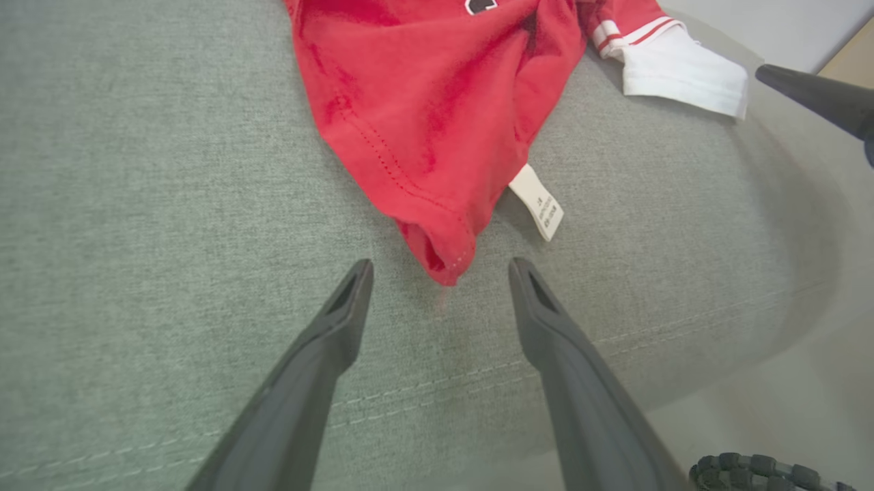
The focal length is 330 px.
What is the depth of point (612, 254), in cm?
16.9
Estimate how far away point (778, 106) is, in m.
0.310
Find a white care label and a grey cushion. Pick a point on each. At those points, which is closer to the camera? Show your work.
White care label: at (539, 200), depth ≈ 16.1 cm
Grey cushion: at (137, 239), depth ≈ 11.1 cm
Depths: 11.1 < 16.1
Closer to the camera: grey cushion
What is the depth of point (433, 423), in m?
0.129
